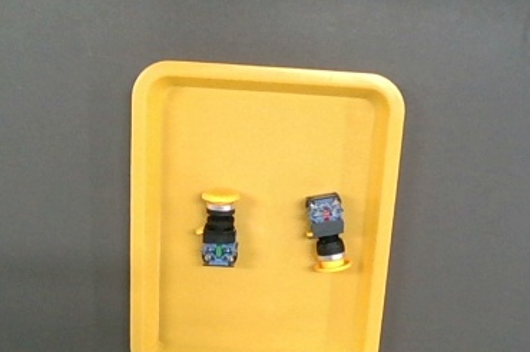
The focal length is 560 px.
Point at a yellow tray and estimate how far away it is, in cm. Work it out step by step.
Pixel: (277, 135)
Edges: (130, 217), (390, 233)
Size in pixels = √((390 - 130)² + (233 - 217)²) = 260 px
Real size ≈ 26.5 cm
Distance from the camera = focal length · real size / size in pixels = 560 · 26.5 / 260 = 57.1 cm
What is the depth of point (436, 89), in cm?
56.0
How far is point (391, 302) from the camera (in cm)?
60.9
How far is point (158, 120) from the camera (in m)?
0.562
